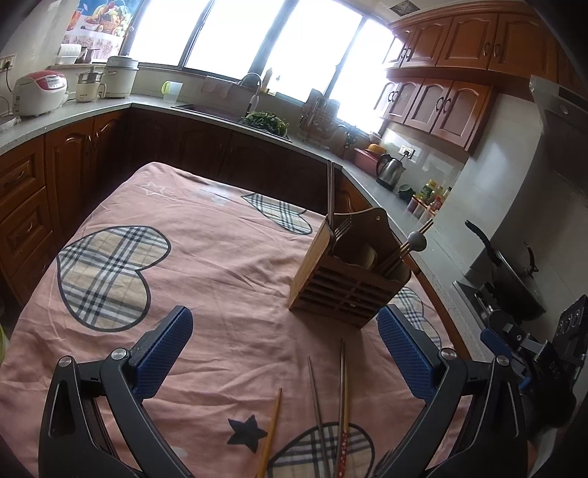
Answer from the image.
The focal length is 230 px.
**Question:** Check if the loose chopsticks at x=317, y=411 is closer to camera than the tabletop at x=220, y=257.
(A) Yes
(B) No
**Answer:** (A) Yes

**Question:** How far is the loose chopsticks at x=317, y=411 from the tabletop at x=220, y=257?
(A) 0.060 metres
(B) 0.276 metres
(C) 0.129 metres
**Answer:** (B) 0.276 metres

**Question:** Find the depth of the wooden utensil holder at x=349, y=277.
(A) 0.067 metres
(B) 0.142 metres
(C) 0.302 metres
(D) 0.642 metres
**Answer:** (C) 0.302 metres

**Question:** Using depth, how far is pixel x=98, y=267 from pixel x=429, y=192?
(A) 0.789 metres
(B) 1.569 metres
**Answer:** (B) 1.569 metres

